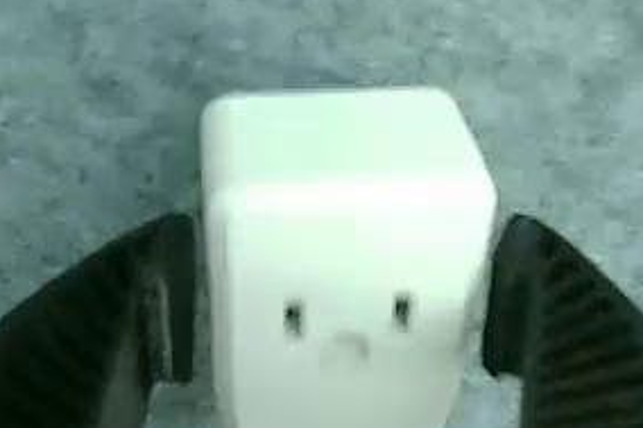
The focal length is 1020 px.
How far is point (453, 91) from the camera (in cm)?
13.7
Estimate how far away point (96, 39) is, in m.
0.133
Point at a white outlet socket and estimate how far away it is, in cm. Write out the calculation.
Position in the image: (343, 173)
Edges: (209, 295), (481, 286)
Size in the image = sqrt((481 - 209)**2 + (295 - 286)**2) = 272 px
Physical size ~ 3.1 cm
Depth = focal length * physical size / size in the image = 1020 * 3.1 / 272 = 11.6 cm
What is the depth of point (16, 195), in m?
0.148
